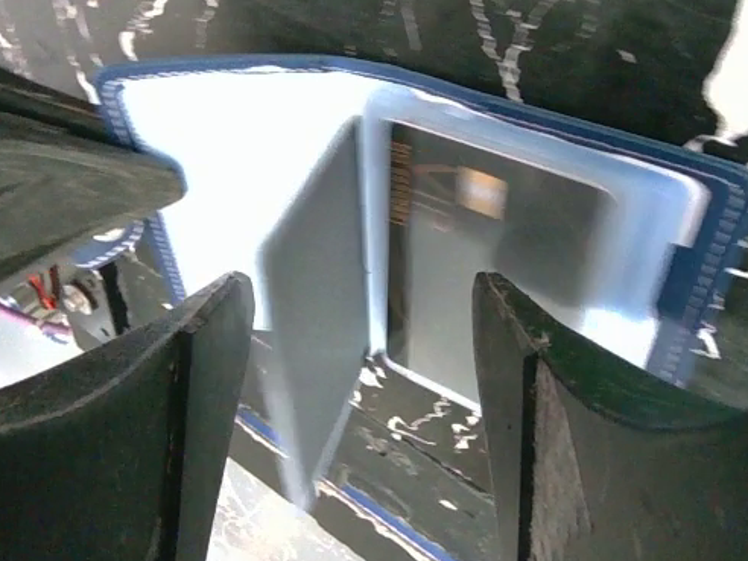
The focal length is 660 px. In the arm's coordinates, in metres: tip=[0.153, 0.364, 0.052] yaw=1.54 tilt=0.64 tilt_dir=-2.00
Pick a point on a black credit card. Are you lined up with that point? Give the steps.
Black credit card: at (491, 215)
Going straight down, the gripper lands at: (414, 229)
Error right in the picture ~ 0.020 m
Error up in the picture ~ 0.013 m
Picture right, in the arm's axes = (cos(yaw), sin(yaw)) = (cos(1.54), sin(1.54)) = (0.031, 1.000)
Picture up, in the arm's axes = (-sin(yaw), cos(yaw)) = (-1.000, 0.031)
Move = error right * picture right + error up * picture up = 0.020 * (0.031, 1.000) + 0.013 * (-1.000, 0.031) = (-0.012, 0.020) m
Goal = tip + move = (0.153, 0.364) + (-0.012, 0.020) = (0.141, 0.384) m
Distance to move = sqrt((-0.012)**2 + 0.020**2) = 0.023 m
Lined up (within 0.02 m)? 0.023 >= 0.02, so no
